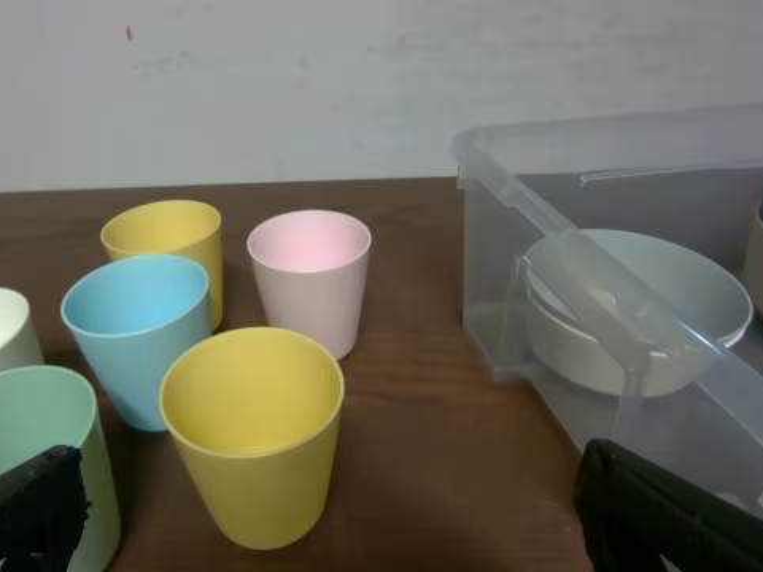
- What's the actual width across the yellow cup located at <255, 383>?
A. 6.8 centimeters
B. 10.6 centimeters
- A
